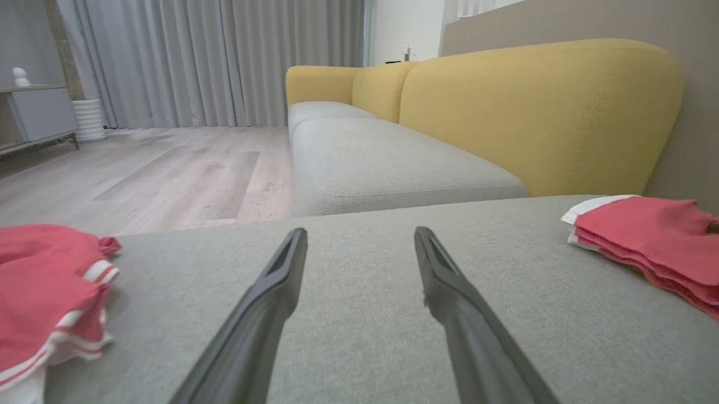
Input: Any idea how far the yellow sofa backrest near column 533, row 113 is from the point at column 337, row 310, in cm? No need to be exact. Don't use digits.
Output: seventy-seven centimetres
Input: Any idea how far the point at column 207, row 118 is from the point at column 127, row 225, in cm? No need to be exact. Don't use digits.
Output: two hundred fifty-eight centimetres
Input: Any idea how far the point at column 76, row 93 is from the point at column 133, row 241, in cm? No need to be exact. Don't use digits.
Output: three hundred seventeen centimetres
